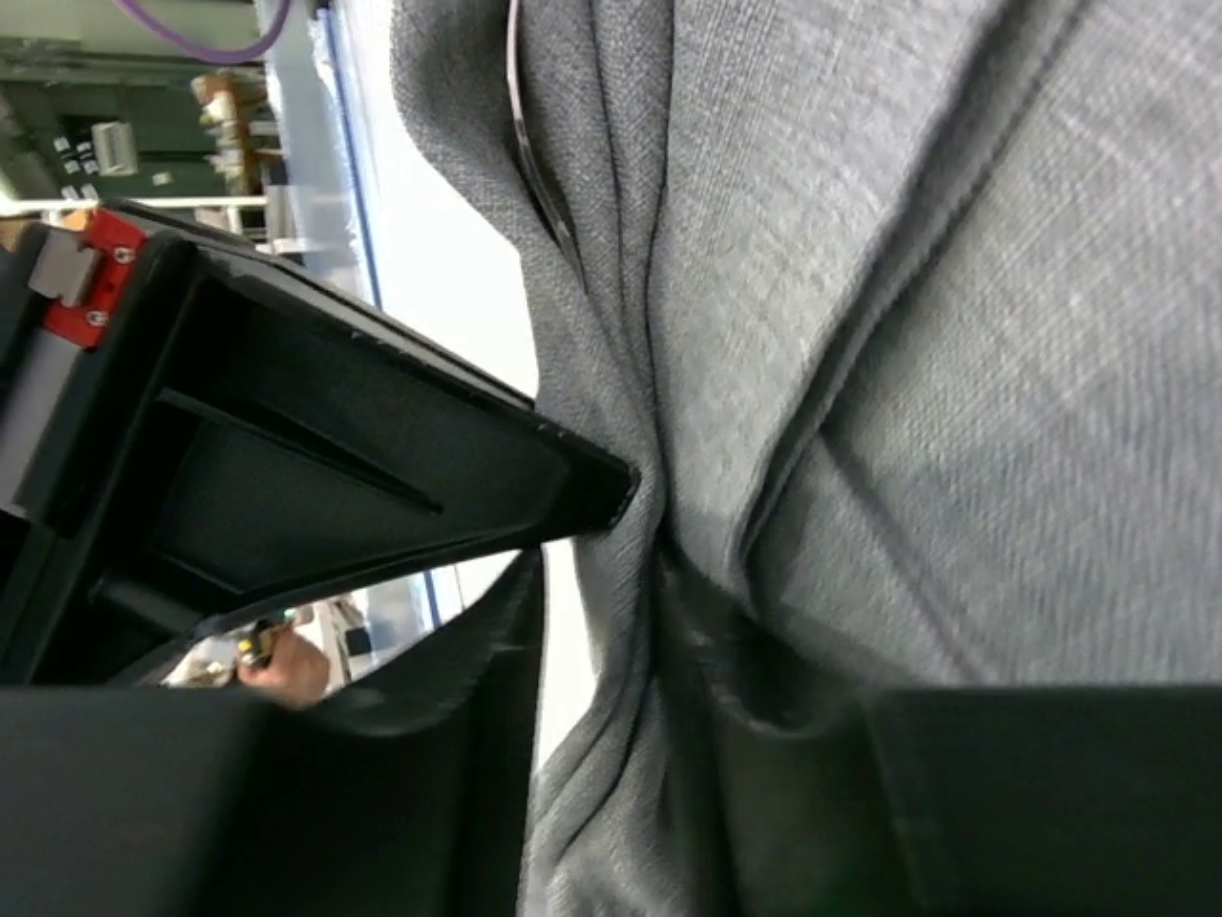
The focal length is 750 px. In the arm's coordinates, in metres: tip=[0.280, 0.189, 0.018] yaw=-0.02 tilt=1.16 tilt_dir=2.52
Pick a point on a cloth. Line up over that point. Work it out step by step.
Cloth: pixel (892, 325)
Where the gripper would land: (597, 564)
Offset right in the picture: about 0.057 m
Offset up in the picture: about 0.054 m
Picture right, in the arm's axes = (cos(yaw), sin(yaw)) = (cos(-0.02), sin(-0.02)) = (1.000, -0.020)
Picture up, in the arm's axes = (-sin(yaw), cos(yaw)) = (0.020, 1.000)
Move = offset right * picture right + offset up * picture up = 0.057 * (1.000, -0.020) + 0.054 * (0.020, 1.000) = (0.058, 0.053) m
Target = tip + move = (0.280, 0.189) + (0.058, 0.053) = (0.338, 0.242) m
Length of the move = sqrt(0.058^2 + 0.053^2) = 0.079 m
Lined up before the move (within 0.02 m)? 0.079 >= 0.02, so no
